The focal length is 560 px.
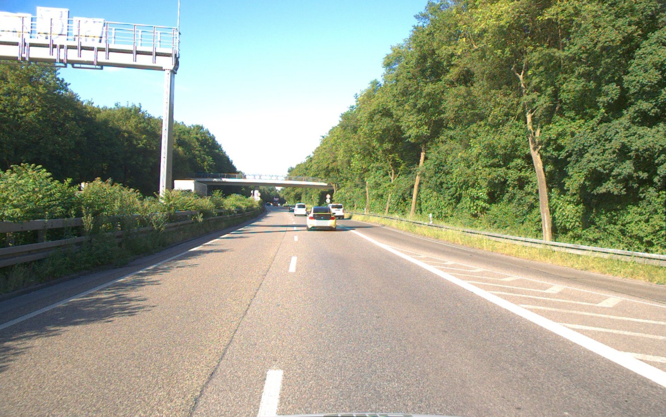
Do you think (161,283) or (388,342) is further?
(161,283)

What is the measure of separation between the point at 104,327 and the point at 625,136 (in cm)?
1620

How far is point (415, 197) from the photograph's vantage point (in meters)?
47.9

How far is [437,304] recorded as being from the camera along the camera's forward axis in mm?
8892

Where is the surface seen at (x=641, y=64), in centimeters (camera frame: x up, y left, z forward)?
(402, -912, 1684)

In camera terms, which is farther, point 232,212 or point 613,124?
point 232,212

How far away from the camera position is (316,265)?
14459 mm

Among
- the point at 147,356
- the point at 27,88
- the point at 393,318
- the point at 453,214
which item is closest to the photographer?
the point at 147,356

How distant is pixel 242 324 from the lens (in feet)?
23.7

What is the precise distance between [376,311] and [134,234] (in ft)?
34.1

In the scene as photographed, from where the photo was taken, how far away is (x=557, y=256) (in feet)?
62.2

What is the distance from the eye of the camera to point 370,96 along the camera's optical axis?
151ft

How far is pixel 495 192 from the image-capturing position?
3231 centimetres

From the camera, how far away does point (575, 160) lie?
2032 centimetres

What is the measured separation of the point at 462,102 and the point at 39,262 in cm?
2419

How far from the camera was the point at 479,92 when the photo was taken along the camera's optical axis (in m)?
31.4

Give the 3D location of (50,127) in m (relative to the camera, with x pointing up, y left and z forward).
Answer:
(7.98, 31.27, 60.79)

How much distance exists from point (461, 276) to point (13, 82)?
59497mm

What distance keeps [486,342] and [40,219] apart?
9.97 metres

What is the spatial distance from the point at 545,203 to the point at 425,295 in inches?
630

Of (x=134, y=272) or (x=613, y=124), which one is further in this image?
(x=613, y=124)

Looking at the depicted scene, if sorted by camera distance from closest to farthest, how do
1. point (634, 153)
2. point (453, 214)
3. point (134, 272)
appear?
point (134, 272)
point (634, 153)
point (453, 214)

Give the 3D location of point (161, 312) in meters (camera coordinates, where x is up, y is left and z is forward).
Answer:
(-1.47, 2.54, 8.06)
